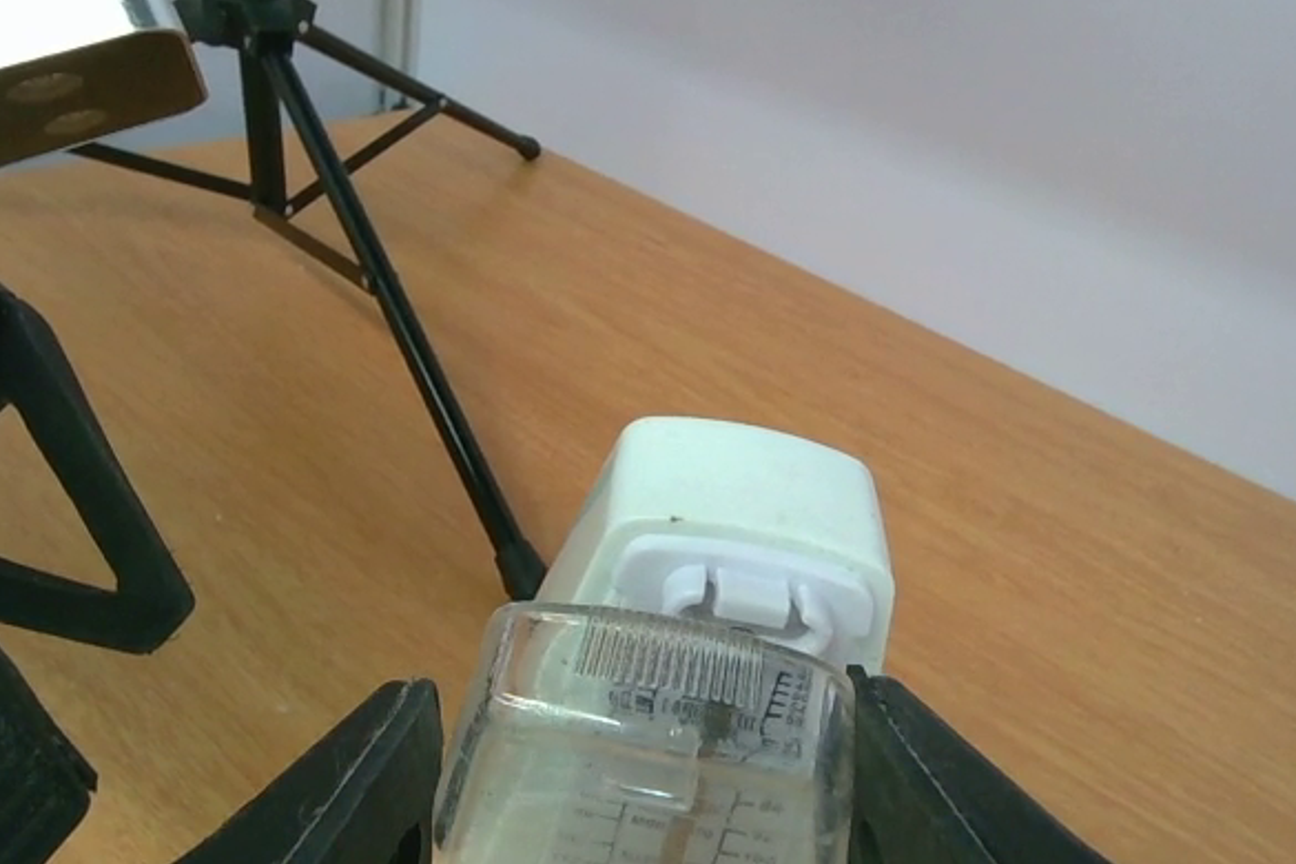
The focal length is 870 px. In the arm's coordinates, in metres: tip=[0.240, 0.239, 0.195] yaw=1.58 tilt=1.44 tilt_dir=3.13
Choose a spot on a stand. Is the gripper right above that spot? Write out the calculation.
Stand: at (251, 16)
Spot straight below the gripper: (637, 727)
Gap right in the picture ~ -0.188 m
Gap up in the picture ~ 0.391 m
Picture right, in the arm's axes = (cos(yaw), sin(yaw)) = (cos(1.58), sin(1.58)) = (-0.009, 1.000)
Picture up, in the arm's axes = (-sin(yaw), cos(yaw)) = (-1.000, -0.009)
Move = gap right * picture right + gap up * picture up = -0.188 * (-0.009, 1.000) + 0.391 * (-1.000, -0.009) = (-0.389, -0.192) m
Goal = tip + move = (0.240, 0.239) + (-0.389, -0.192) = (-0.149, 0.047) m
Length of the move = sqrt((-0.389)**2 + (-0.192)**2) = 0.434 m
Lined up (within 0.02 m)? 0.434 >= 0.02, so no
